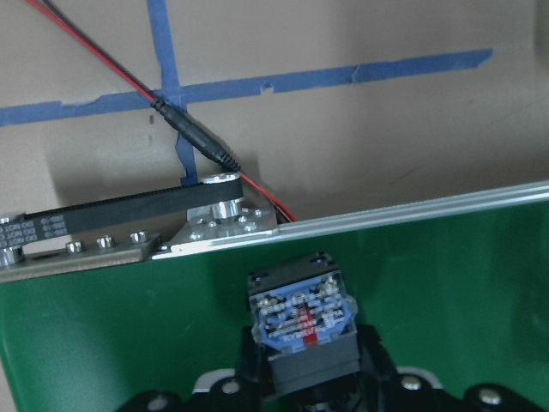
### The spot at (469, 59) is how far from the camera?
I'd say 23.2 centimetres.

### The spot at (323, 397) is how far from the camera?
I'd say 14.1 centimetres.

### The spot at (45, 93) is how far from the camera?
I'd say 22.3 centimetres.

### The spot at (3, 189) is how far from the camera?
I'd say 23.2 centimetres.

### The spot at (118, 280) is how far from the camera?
I'd say 16.9 centimetres.

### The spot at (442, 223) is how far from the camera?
I'd say 17.3 centimetres.

